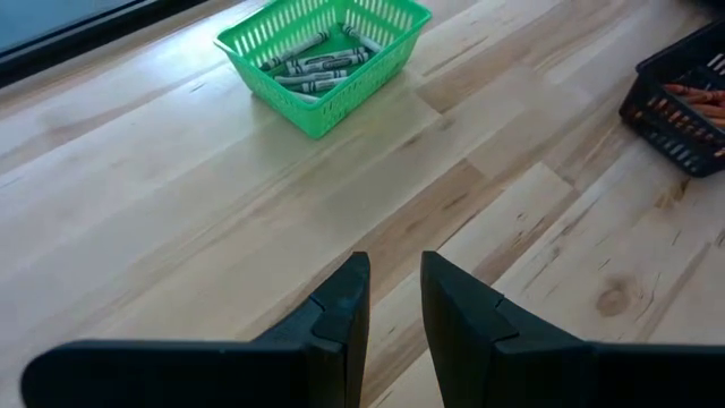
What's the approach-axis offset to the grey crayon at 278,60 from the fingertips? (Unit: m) 0.273 meters
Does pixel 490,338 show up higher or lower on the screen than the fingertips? lower
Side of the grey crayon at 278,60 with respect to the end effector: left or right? left
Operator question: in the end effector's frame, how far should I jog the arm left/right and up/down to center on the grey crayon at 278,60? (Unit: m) 0.093 meters to the left, 0.067 meters up
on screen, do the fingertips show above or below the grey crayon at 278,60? below
